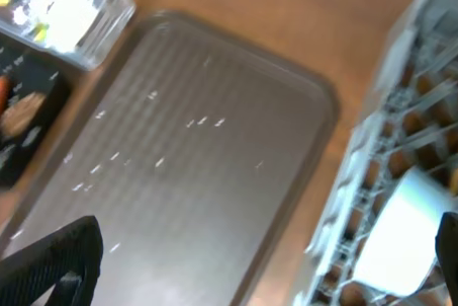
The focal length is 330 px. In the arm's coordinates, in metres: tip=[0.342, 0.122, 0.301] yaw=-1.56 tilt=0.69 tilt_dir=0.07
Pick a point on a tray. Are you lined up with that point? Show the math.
Tray: at (186, 164)
Going straight down, the gripper lands at: (283, 216)
Gap right in the picture: about -0.121 m
Gap up in the picture: about 0.062 m
Picture right, in the arm's axes = (cos(yaw), sin(yaw)) = (cos(-1.56), sin(-1.56)) = (0.011, -1.000)
Picture up, in the arm's axes = (-sin(yaw), cos(yaw)) = (1.000, 0.011)
Move = gap right * picture right + gap up * picture up = -0.121 * (0.011, -1.000) + 0.062 * (1.000, 0.011) = (0.061, 0.122) m
New position = tip + move = (0.342, 0.122) + (0.061, 0.122) = (0.403, 0.244) m
Distance to move = sqrt(0.061^2 + 0.122^2) = 0.136 m
Lined up (within 0.02 m)? 0.136 >= 0.02, so no
